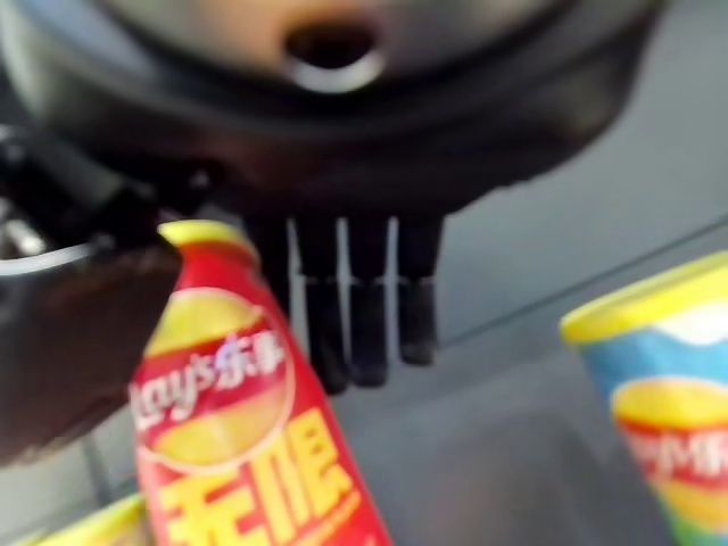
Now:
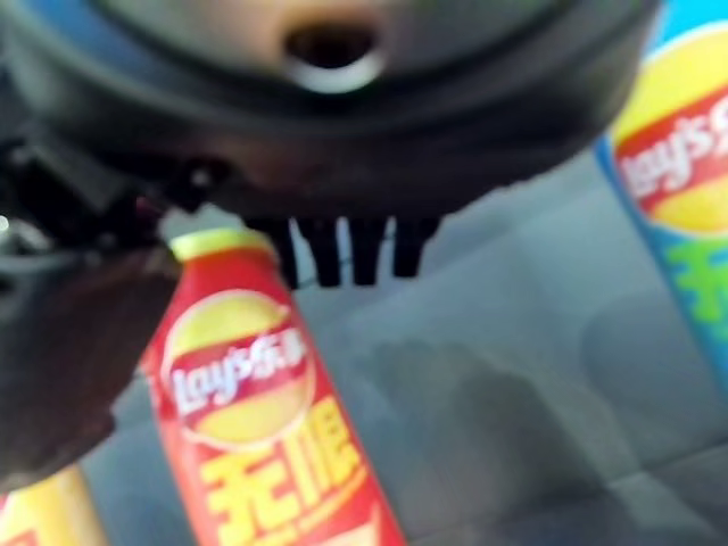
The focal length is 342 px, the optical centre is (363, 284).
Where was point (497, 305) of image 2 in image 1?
[541, 427]
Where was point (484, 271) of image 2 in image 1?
[528, 392]
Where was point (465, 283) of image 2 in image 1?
[510, 402]
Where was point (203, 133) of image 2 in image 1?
on the gripper
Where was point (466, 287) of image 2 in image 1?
[511, 406]
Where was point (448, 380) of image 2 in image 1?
[493, 493]
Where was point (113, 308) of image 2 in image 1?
on the gripper
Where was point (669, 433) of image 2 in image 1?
out of view
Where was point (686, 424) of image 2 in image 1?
out of view
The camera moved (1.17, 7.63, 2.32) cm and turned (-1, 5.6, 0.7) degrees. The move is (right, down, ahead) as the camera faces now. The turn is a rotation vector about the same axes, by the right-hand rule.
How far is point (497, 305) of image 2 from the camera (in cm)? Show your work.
Match in image 1: (541, 427)
Lens distortion: small
Without the rotation = (541, 427) rotated by (1, -5.6, -0.7) degrees = (501, 412)
Parallax in y = 412 − 305 = 107 px
Pixels from centre = 412 − 284 = 128 px
Depth = (focal length × move down − pixels from centre × move ahead) ÷ parallax = (342 × 7.63 − 128 × 2.32) ÷ 107 = (2609.46 − 296.96) ÷ 107 = 2312.5 ÷ 107 = 21.6 cm
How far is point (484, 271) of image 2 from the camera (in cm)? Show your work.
Match in image 1: (528, 392)
Lens distortion: small
Without the rotation = (528, 392) rotated by (1, -5.6, -0.7) degrees = (489, 380)
Parallax in y = 380 − 271 = 109 px
Pixels from centre = 380 − 284 = 96 px
Depth = (focal length × move down − pixels from centre × move ahead) ÷ parallax = (342 × 7.63 − 96 × 2.32) ÷ 109 = (2609.46 − 222.72) ÷ 109 = 2386.74 ÷ 109 = 21.9 cm
